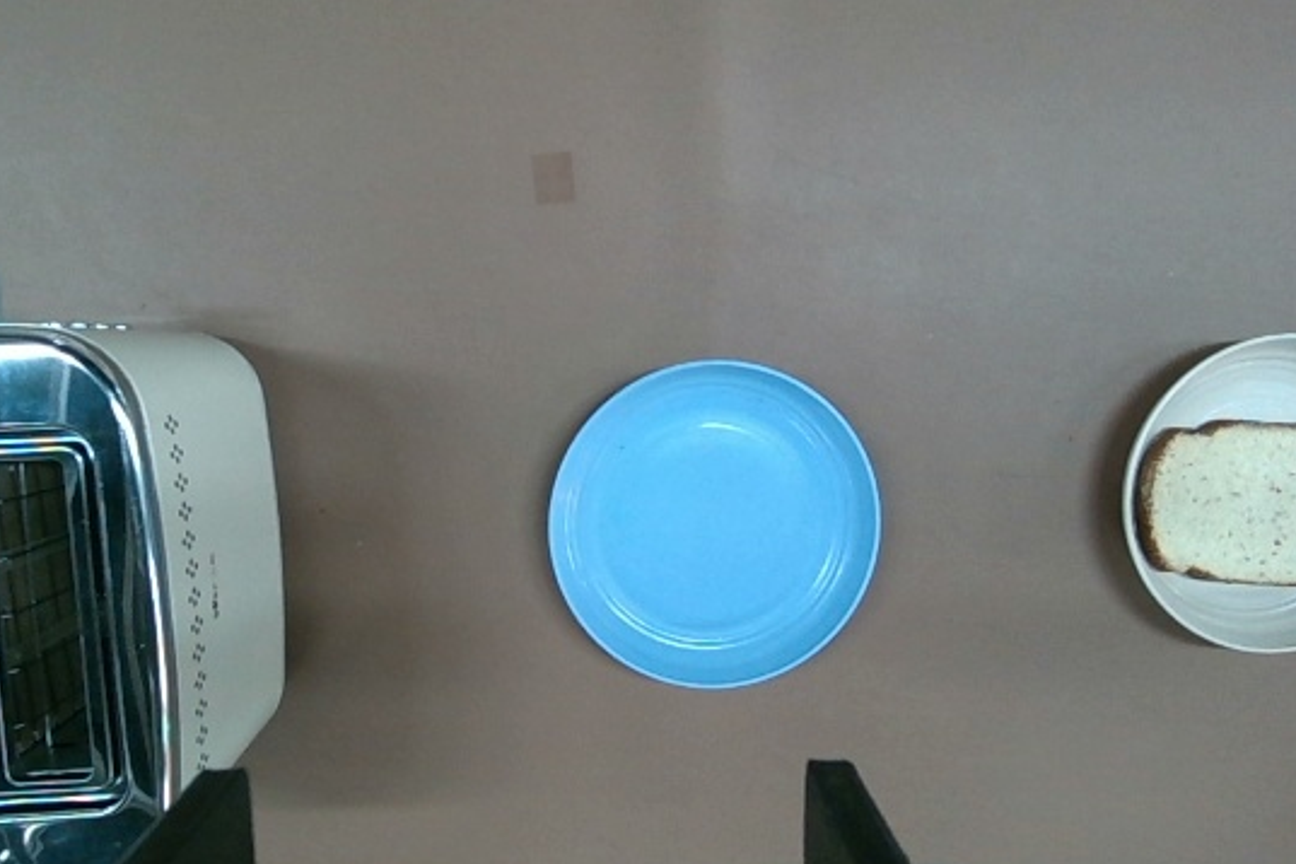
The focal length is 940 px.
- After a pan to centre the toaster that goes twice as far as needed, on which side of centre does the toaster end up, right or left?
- right
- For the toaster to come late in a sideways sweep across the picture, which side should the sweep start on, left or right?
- right
